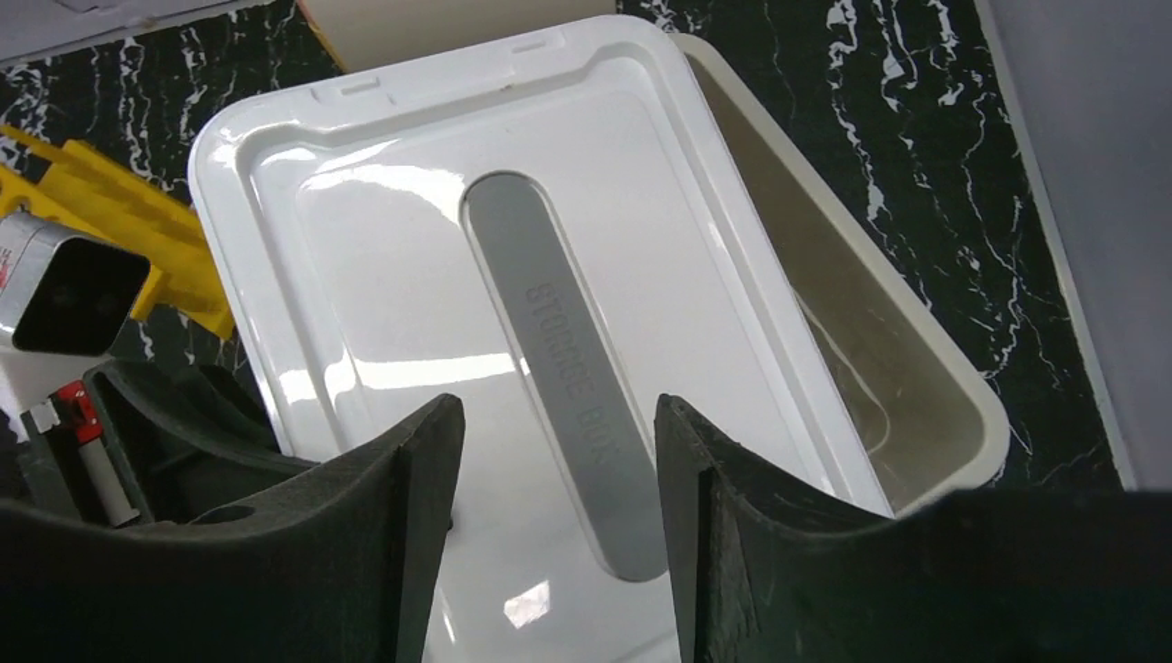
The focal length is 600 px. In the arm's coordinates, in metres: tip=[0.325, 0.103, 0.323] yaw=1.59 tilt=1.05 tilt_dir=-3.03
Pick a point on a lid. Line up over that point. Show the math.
Lid: pixel (485, 235)
Spot straight below the gripper: (598, 419)
Gap right in the image: about -0.043 m
Gap up in the image: about 0.073 m
Image right, in the arm's axes = (cos(yaw), sin(yaw)) = (cos(1.59), sin(1.59)) = (-0.019, 1.000)
Image up, in the arm's axes = (-sin(yaw), cos(yaw)) = (-1.000, -0.019)
Move = gap right * image right + gap up * image up = -0.043 * (-0.019, 1.000) + 0.073 * (-1.000, -0.019) = (-0.072, -0.044) m
Target = tip + move = (0.325, 0.103) + (-0.072, -0.044) = (0.253, 0.059) m
Length of the move = sqrt((-0.072)^2 + (-0.044)^2) = 0.084 m
Already lined up (within 0.02 m)? 0.084 >= 0.02, so no
